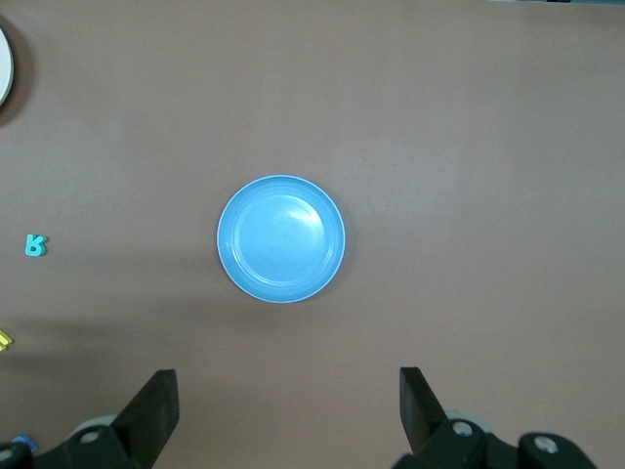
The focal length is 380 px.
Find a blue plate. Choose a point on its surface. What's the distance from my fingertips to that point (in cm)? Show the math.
Where the fingertips would meet: pixel (289, 373), depth ~ 16.4 cm
Blue plate: pixel (280, 232), depth ~ 59.9 cm
Forward = object depth - fingertip depth = 59.9 - 16.4 = 43.5 cm
Right of the fingertips ~ -4.3 cm
Down from the fingertips ~ -6.6 cm
Total distance = sqrt(forward**2 + right**2 + down**2) = sqrt(43.5**2 + (-4.3)**2 + (-6.6)**2) = 44.2 cm
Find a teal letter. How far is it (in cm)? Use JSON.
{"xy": [35, 248], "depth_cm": 60.6}
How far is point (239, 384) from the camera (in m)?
0.616
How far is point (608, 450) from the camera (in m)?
0.611
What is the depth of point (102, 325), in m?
0.615
